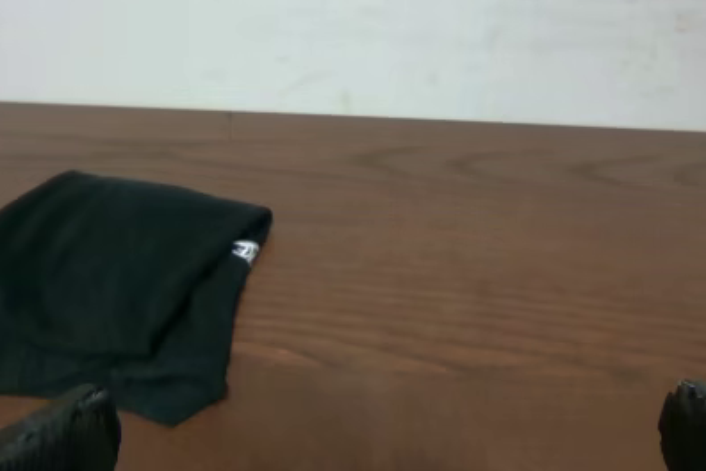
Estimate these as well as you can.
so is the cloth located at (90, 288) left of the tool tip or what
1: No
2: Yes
2

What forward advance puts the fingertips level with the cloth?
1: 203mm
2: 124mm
1

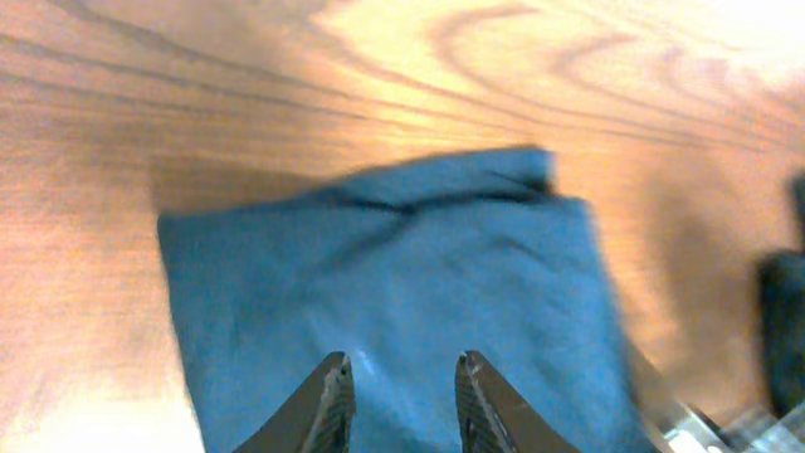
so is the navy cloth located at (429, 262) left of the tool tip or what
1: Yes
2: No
2

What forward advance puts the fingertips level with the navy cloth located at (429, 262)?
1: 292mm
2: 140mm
2

